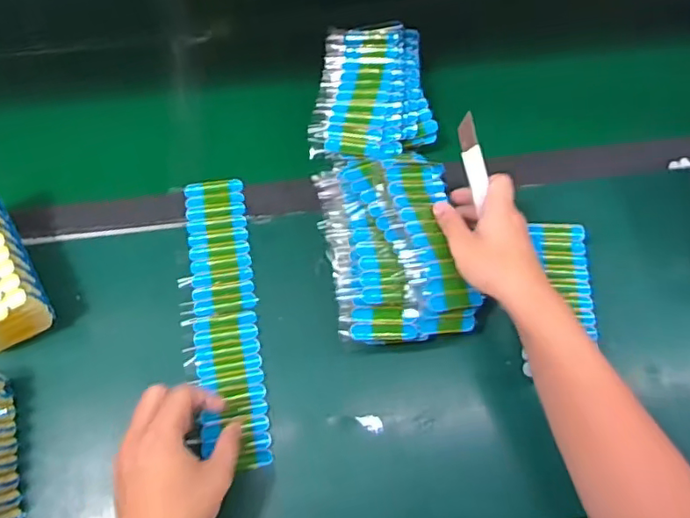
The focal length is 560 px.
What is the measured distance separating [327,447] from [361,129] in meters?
0.332

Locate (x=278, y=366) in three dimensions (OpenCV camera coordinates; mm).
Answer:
(-65, 106, 550)

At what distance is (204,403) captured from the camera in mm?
470

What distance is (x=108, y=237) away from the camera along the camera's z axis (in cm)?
60.5

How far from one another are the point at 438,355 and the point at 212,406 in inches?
8.81

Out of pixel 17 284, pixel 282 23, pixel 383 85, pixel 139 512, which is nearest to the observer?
pixel 139 512

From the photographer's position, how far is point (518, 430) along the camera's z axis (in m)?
0.540

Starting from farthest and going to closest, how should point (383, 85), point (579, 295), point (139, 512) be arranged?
point (383, 85) > point (579, 295) > point (139, 512)

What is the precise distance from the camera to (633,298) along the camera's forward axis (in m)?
0.611

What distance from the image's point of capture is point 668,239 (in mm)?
639

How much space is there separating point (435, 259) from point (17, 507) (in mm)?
431

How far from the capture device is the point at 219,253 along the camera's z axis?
0.597m

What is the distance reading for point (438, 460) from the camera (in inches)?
20.91

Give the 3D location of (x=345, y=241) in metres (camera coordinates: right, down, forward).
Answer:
(0.000, -0.018, 0.561)

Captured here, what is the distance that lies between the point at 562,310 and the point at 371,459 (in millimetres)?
222

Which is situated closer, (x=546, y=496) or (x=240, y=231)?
(x=546, y=496)

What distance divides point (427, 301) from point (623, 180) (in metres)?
0.308

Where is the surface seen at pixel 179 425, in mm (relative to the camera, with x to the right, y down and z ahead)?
(-129, 130, 437)

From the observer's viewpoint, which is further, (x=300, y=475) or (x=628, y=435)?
(x=300, y=475)

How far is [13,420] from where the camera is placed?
51.9 cm

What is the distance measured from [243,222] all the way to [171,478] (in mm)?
284

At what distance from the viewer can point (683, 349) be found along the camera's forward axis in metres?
0.590
